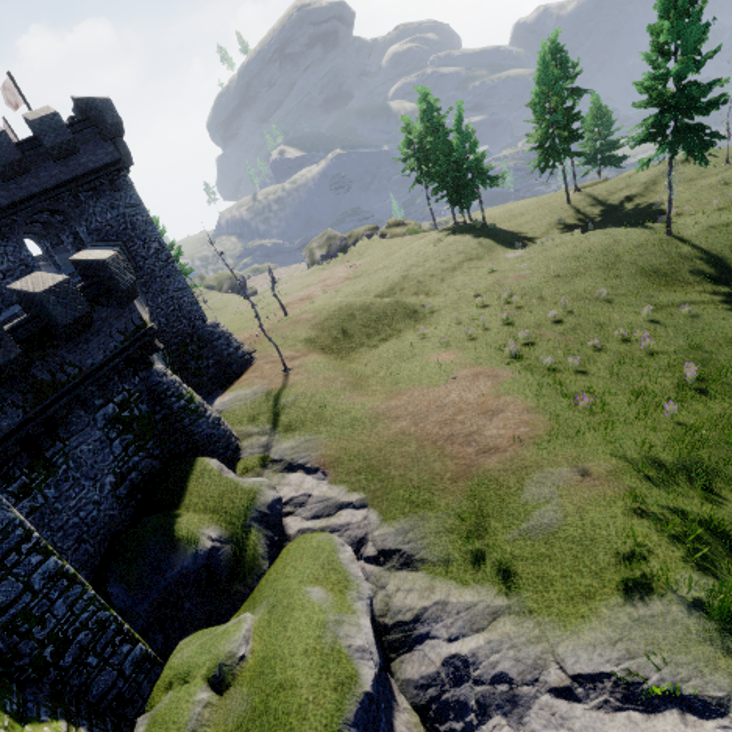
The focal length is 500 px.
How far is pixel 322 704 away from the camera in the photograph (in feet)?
31.0

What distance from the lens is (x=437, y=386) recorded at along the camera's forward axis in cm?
2294

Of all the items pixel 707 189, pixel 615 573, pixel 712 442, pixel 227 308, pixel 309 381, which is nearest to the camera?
pixel 615 573

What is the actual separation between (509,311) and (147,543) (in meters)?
22.9

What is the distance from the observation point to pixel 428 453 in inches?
744

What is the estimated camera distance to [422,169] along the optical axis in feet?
185

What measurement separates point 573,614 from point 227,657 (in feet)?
27.8

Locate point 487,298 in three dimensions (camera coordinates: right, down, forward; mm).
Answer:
(7701, -4111, 32758)

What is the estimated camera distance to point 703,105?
28.8 m

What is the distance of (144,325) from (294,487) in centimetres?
909

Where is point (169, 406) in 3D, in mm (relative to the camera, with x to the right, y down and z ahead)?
(-8445, 1799, 20986)

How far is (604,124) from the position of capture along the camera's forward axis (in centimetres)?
6091

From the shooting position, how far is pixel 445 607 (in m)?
13.7

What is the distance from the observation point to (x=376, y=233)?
70.9 metres

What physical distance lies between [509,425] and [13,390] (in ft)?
54.9

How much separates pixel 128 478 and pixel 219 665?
1014cm

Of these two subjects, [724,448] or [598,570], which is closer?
[598,570]

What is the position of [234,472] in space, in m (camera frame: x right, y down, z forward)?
(-5.80, 4.74, 21.47)

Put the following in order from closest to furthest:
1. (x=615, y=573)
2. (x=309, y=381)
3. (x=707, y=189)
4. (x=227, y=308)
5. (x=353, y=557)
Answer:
(x=615, y=573) → (x=353, y=557) → (x=309, y=381) → (x=707, y=189) → (x=227, y=308)

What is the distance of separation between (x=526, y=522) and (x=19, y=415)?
16206 millimetres

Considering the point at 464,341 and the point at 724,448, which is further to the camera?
the point at 464,341

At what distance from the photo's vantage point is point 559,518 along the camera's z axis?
13941mm

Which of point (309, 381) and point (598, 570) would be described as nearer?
point (598, 570)
